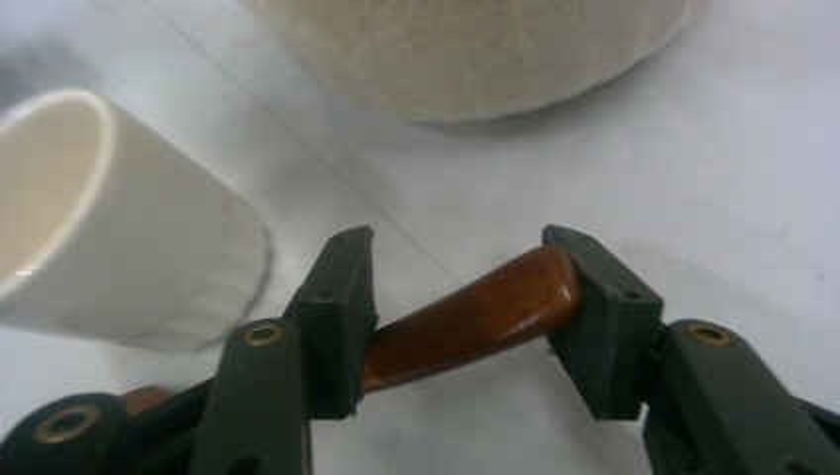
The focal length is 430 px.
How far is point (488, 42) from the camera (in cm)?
10.0
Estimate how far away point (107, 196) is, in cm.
9.8
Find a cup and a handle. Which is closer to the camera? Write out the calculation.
Cup: at (135, 250), depth ~ 10.7 cm
Handle: at (524, 299), depth ~ 8.1 cm
Comparison: 8.1 < 10.7
Answer: handle
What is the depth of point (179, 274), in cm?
12.1
